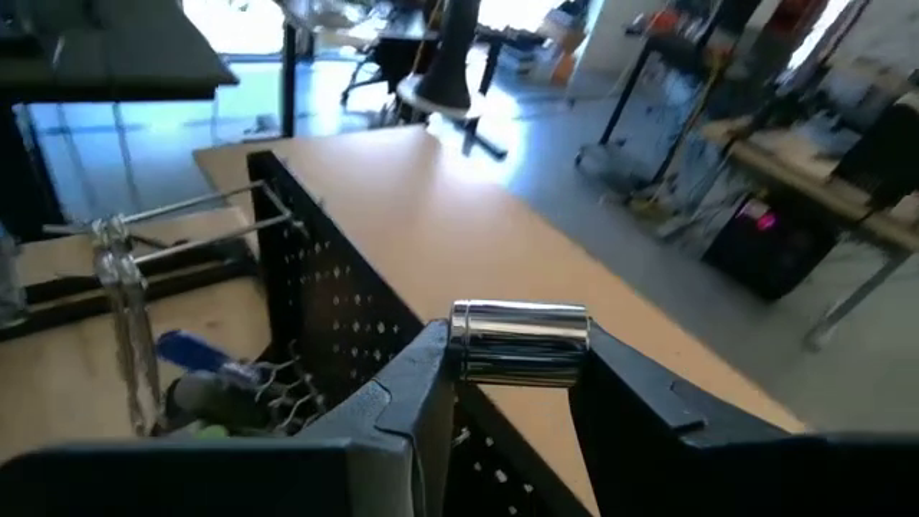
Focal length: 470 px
**vector from the fingertips to the shiny metal cylinder, camera axes (x right, y up, z backward), in centimeters?**
0.0, 0.3, 2.0

